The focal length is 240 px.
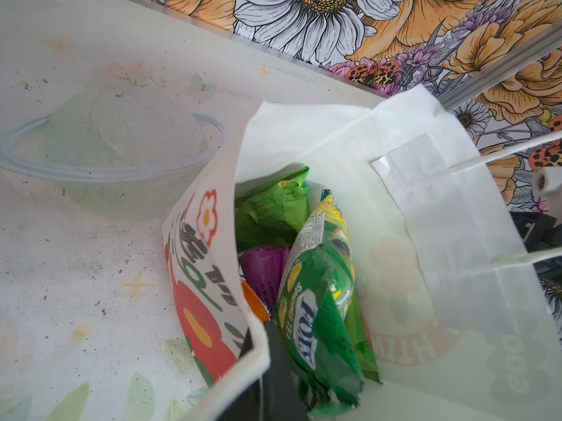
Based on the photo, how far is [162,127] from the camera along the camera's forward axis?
1.103ft

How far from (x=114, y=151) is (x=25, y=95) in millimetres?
113

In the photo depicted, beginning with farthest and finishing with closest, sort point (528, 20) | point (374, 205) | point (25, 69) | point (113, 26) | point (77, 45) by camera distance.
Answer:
point (528, 20) > point (113, 26) > point (77, 45) > point (25, 69) > point (374, 205)

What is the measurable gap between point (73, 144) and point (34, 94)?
7.3 centimetres

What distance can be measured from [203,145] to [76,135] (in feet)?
0.526

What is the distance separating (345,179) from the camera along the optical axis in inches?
7.91

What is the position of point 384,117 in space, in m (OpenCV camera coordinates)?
(0.065, -0.056, 0.154)

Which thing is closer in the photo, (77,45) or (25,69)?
(25,69)

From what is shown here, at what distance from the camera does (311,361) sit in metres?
0.101

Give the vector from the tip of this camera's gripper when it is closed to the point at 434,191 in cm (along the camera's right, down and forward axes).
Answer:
(11.5, -6.0, 7.8)

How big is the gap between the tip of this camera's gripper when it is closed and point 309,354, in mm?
22

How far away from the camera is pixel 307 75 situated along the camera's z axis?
0.547 m

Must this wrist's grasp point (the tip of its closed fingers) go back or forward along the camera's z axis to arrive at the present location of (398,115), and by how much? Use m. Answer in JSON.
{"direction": "forward", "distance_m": 0.057}

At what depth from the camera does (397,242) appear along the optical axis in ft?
0.682

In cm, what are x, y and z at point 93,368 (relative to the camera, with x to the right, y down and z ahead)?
(-19.2, 15.2, 23.2)

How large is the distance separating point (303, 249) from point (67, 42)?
16.74 inches

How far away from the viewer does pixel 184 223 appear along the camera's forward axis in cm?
13.5

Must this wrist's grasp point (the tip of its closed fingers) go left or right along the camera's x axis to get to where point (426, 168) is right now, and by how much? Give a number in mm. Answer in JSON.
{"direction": "right", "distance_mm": 106}

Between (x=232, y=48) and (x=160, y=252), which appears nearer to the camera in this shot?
(x=160, y=252)

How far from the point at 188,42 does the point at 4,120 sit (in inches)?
11.33

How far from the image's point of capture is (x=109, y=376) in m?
0.237

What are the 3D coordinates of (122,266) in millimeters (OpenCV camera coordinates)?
(-187, 62, 267)

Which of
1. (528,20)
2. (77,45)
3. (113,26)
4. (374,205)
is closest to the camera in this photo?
(374,205)

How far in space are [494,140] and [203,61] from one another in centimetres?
80.8

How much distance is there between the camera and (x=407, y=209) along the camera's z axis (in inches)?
7.61

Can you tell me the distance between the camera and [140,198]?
11.65 inches

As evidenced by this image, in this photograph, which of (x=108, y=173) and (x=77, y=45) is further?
(x=77, y=45)
